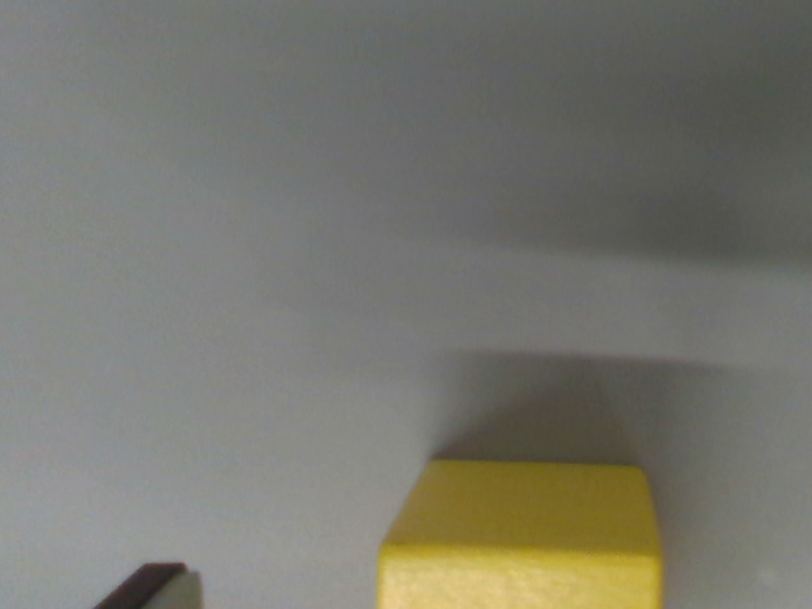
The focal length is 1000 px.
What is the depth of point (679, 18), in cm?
18.4
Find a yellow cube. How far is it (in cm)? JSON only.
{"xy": [486, 535], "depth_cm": 15.6}
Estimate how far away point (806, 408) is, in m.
0.190
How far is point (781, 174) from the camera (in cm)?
18.6
